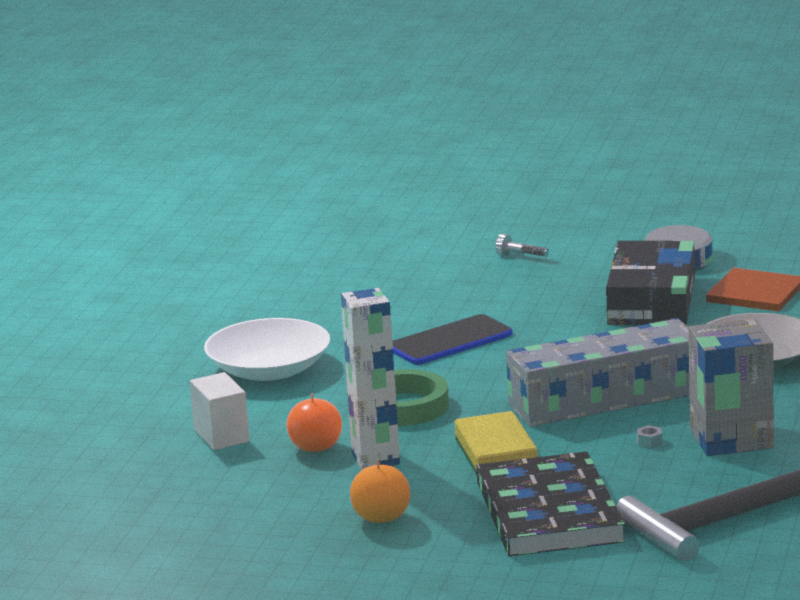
Camera distance of the sponge seen at (493, 439)?
[A] 21ft
[B] 10ft
[C] 47ft
B
Work out how far the tile seen at (754, 289) is from the camera's viewpoint.
[A] 3ft
[B] 7ft
[C] 5ft
[D] 11ft
D
The bolt seen at (509, 246) — depth?
[A] 12ft
[B] 29ft
[C] 18ft
A
Tell me the distance from the viewpoint to the spot at pixel (719, 391).
[A] 5ft
[B] 10ft
B
